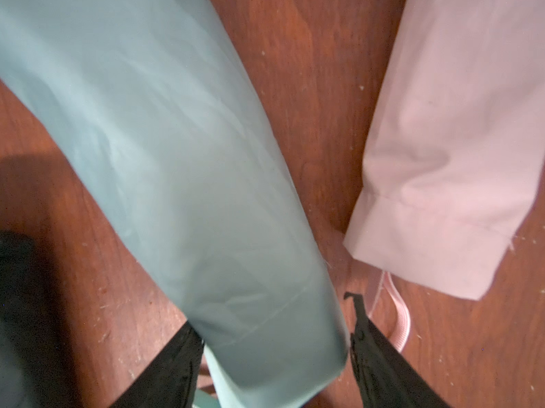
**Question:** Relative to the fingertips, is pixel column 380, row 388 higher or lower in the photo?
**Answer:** In the photo, pixel column 380, row 388 appears lower than the fingertips.

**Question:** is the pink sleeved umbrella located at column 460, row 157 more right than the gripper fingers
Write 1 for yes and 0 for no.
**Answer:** 1

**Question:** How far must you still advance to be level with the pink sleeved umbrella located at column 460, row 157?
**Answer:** Looks like 1.8 centimetres.

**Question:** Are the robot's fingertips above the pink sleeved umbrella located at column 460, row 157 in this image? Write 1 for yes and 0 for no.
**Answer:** 0.

